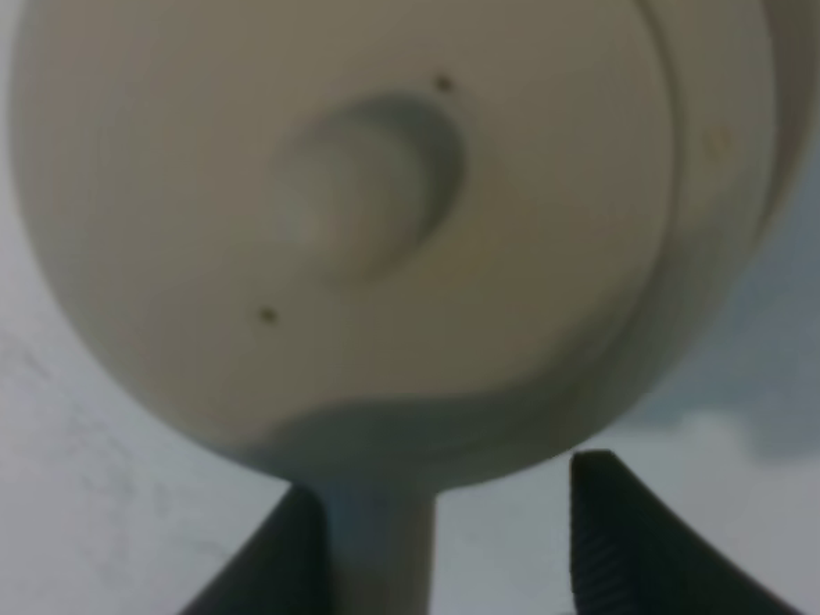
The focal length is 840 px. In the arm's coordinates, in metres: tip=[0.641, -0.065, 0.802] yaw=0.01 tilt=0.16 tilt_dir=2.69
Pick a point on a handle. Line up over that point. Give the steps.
Handle: at (378, 547)
Where the gripper would land: (436, 493)
Error right in the image ≈ -0.006 m
Error up in the image ≈ 0.001 m
Image right, in the arm's axes = (cos(yaw), sin(yaw)) = (cos(0.01), sin(0.01)) = (1.000, 0.010)
Image up, in the arm's axes = (-sin(yaw), cos(yaw)) = (-0.010, 1.000)
Move = error right × image right + error up × image up = -0.006 × (1.000, 0.010) + 0.001 × (-0.010, 1.000) = (-0.006, 0.001) m
Target = tip + move = (0.641, -0.065) + (-0.006, 0.001) = (0.635, -0.064) m
Length of the move = √((-0.006)² + 0.001²) = 0.006 m
Lined up to begin with (within 0.02 m)? 0.006 < 0.02, so yes
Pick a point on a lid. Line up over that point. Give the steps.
Lid: at (362, 214)
Where the gripper would land: (436, 493)
Error right in the image ≈ -0.008 m
Error up in the image ≈ 0.043 m
Image right, in the arm's axes = (cos(yaw), sin(yaw)) = (cos(0.01), sin(0.01)) = (1.000, 0.010)
Image up, in the arm's axes = (-sin(yaw), cos(yaw)) = (-0.010, 1.000)
Move = error right × image right + error up × image up = -0.008 × (1.000, 0.010) + 0.043 × (-0.010, 1.000) = (-0.008, 0.043) m
Target = tip + move = (0.641, -0.065) + (-0.008, 0.043) = (0.633, -0.022) m
Length of the move = √((-0.008)² + 0.043²) = 0.044 m
Lined up to begin with (within 0.02 m)? 0.044 ≥ 0.02, so no
